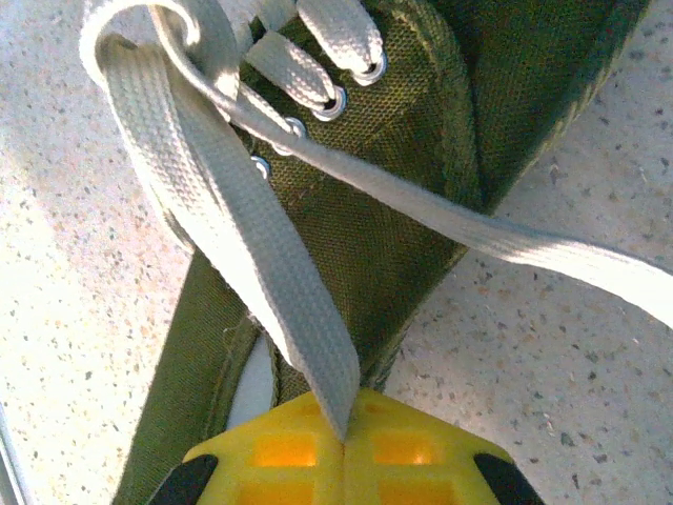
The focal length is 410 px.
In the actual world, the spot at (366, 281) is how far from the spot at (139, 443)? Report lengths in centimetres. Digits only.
9.8
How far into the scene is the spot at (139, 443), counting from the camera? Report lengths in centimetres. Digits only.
13.4
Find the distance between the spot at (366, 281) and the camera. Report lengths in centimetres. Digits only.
9.7
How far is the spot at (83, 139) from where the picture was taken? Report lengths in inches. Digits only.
8.0
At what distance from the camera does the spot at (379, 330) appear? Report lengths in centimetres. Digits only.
9.8
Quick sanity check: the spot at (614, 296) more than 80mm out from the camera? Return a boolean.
true
